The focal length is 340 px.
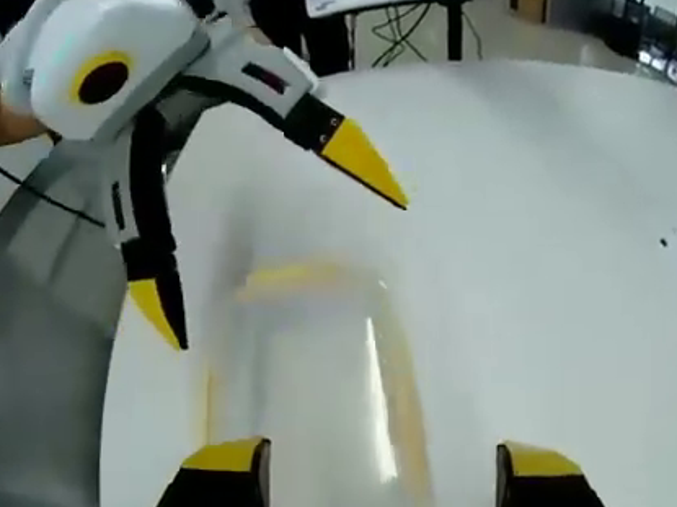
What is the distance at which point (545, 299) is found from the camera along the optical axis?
0.795 ft

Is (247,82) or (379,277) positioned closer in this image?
(247,82)

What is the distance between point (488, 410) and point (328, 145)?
19.3 cm

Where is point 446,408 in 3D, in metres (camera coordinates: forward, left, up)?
(0.208, -0.072, -0.104)

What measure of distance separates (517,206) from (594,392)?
7.68 inches

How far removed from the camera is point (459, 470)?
179 millimetres

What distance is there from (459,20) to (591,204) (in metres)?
0.625

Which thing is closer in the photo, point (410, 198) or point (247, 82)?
point (247, 82)

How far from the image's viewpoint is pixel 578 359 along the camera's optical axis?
0.204 metres

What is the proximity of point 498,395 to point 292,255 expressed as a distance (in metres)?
0.214

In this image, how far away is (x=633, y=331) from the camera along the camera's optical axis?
20.3 cm

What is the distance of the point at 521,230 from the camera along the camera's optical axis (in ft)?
0.954

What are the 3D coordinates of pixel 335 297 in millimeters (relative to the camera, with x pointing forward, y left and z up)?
(283, 3, -36)

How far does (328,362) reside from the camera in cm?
24.7

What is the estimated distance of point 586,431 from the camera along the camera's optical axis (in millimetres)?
170

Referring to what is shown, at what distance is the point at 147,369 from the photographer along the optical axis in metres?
0.273

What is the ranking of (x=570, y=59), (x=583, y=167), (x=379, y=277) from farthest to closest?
1. (x=570, y=59)
2. (x=583, y=167)
3. (x=379, y=277)

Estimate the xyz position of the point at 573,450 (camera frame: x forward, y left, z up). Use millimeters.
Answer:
(165, -157, -131)

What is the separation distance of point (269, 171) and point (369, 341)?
26.2 cm

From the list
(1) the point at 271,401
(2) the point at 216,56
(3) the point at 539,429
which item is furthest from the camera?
(1) the point at 271,401

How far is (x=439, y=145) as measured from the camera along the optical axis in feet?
1.295

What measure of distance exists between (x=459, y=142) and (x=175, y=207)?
36.9cm

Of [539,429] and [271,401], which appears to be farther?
[271,401]
